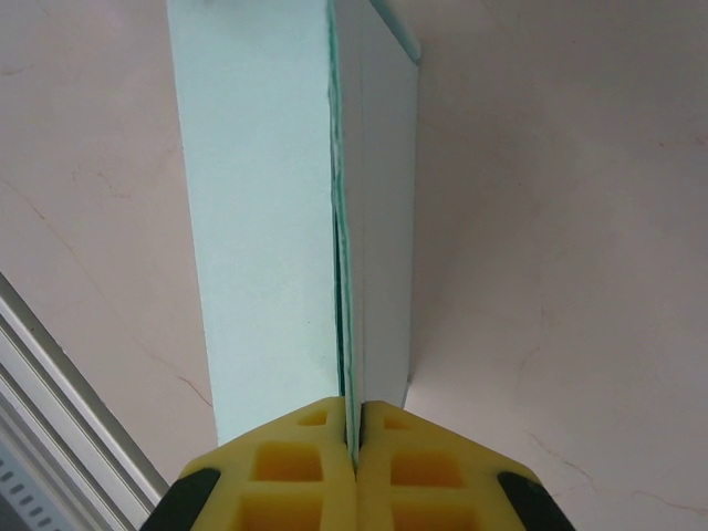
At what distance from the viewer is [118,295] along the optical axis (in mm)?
245

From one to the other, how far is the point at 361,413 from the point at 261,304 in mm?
36

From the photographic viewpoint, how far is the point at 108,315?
0.25 meters

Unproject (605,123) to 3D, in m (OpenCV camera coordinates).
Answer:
(0.097, -0.055, 0.165)

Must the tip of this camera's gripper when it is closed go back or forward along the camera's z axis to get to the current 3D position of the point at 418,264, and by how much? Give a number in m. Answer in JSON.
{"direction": "forward", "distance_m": 0.104}

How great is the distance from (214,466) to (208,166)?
62mm

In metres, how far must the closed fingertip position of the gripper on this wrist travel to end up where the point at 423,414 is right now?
0.14

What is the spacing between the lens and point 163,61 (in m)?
0.20

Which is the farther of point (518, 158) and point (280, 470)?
point (518, 158)

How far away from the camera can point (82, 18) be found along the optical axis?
0.20m

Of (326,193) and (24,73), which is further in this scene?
(24,73)

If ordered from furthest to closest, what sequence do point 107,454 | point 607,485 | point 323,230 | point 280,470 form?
1. point 107,454
2. point 607,485
3. point 323,230
4. point 280,470

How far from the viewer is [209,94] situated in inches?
3.61

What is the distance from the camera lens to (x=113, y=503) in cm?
29.6

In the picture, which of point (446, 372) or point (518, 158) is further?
point (446, 372)

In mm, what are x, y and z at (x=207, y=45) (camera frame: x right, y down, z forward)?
(-30, -45, 89)

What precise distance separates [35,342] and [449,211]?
266 millimetres

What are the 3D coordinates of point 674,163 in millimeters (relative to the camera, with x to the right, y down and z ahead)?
(123, -39, 164)

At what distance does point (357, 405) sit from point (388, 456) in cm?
1.4

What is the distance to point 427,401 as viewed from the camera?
0.22 metres

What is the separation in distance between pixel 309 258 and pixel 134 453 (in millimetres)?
256

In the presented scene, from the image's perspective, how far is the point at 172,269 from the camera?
0.23m

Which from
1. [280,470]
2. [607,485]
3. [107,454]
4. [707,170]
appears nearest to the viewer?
[280,470]

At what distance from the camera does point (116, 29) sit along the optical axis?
0.20 m

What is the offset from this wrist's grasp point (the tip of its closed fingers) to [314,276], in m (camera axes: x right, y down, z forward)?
(-0.009, -0.031, 0.002)

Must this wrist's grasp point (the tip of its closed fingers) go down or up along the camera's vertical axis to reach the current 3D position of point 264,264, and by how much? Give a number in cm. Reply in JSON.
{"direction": "up", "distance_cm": 3.4}

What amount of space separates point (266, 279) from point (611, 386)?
6.78 inches
